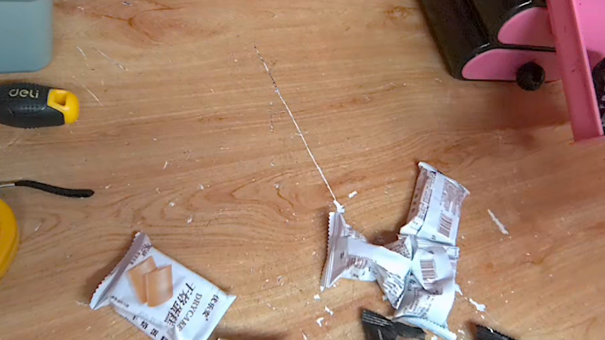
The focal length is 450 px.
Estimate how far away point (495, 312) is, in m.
0.39
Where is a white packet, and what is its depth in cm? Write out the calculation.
Location: (169, 302)
Edges: (114, 268), (211, 332)
Apparent size = √((211 − 114)² + (332 − 268)²) = 116 px
Physical size ≈ 7.6 cm
Distance = focal length × physical size ÷ apparent size = 450 × 7.6 ÷ 116 = 29.5 cm
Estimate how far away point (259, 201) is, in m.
0.37
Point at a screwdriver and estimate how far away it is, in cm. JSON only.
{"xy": [23, 105], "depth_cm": 31.9}
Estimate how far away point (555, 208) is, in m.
0.48
